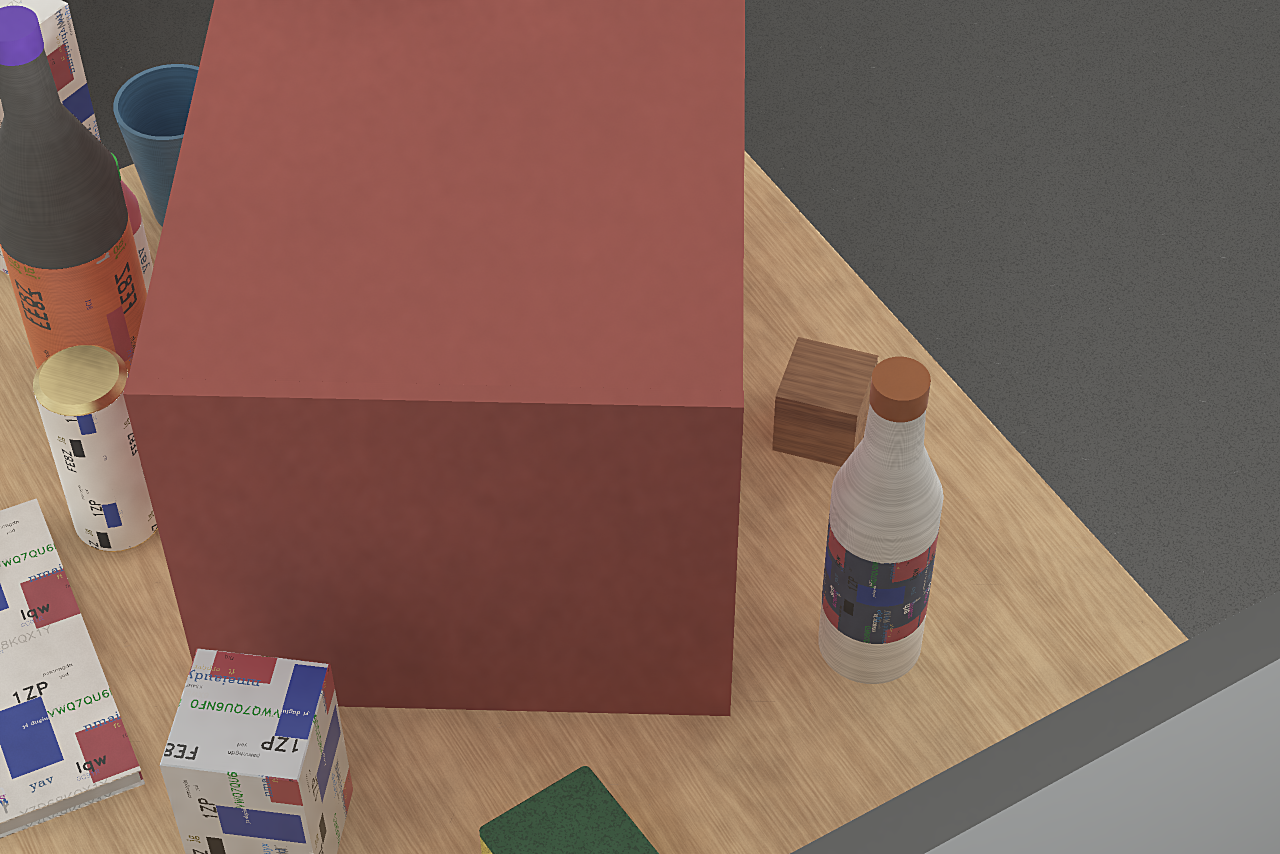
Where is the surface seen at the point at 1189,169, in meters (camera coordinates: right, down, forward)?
(0.655, -0.307, 2.834)

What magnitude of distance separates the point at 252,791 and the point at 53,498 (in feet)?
1.112

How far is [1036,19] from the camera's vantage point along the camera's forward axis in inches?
118.60

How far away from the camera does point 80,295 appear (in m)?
1.393

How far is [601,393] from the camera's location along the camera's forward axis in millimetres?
1153

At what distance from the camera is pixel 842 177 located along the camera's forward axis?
2828 millimetres

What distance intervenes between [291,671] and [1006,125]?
1.842 meters

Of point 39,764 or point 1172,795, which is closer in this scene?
point 1172,795

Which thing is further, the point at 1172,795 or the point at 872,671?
the point at 872,671

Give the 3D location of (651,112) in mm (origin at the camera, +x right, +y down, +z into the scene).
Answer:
(6, -170, 1284)

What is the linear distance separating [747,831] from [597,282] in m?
0.322

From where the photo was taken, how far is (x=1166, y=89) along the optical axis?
292.6 centimetres

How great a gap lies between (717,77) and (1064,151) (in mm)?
1628

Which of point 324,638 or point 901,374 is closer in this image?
point 901,374

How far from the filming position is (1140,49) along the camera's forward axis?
117.11 inches

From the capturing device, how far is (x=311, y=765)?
3.963 ft

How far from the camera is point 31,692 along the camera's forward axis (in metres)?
1.347
